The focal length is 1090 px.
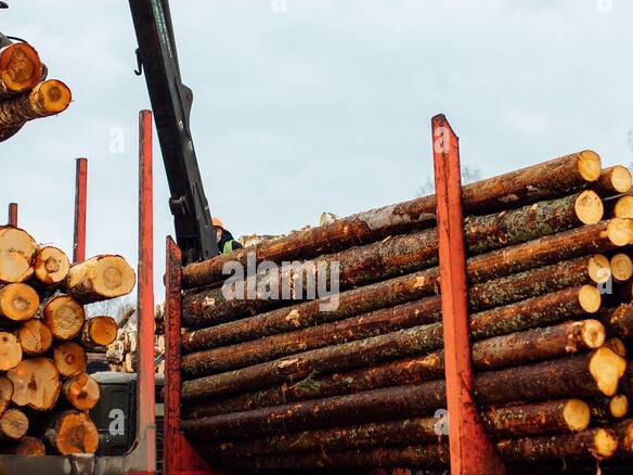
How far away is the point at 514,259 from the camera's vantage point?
6563 mm

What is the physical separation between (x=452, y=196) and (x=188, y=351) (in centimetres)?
410

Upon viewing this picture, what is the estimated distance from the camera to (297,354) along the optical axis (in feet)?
28.6

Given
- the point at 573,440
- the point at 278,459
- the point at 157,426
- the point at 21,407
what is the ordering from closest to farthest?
the point at 573,440, the point at 21,407, the point at 278,459, the point at 157,426

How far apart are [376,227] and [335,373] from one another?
1153mm

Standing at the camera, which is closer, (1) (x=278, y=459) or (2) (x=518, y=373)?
(2) (x=518, y=373)

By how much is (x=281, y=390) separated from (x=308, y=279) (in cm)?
94

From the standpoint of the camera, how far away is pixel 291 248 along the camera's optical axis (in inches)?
355

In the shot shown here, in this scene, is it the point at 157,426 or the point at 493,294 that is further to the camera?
the point at 157,426

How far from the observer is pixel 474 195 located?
7099 mm

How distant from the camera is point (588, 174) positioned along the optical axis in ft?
20.8

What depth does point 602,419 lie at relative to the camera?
19.8 feet

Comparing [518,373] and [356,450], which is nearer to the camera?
[518,373]

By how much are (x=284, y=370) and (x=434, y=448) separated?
6.36ft

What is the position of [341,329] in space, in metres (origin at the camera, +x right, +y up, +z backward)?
(0.19, -0.69, -8.15)

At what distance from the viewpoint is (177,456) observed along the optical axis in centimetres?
999

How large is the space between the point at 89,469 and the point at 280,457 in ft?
8.15

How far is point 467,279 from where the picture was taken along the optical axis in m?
6.96

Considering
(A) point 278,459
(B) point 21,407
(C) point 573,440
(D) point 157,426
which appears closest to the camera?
(C) point 573,440

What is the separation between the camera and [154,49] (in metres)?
10.8

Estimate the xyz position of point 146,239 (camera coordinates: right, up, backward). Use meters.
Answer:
(-1.10, -0.01, -7.06)

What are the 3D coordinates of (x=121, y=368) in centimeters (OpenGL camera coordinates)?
(-226, -151, -1250)

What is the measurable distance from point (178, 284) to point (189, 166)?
1.30 metres
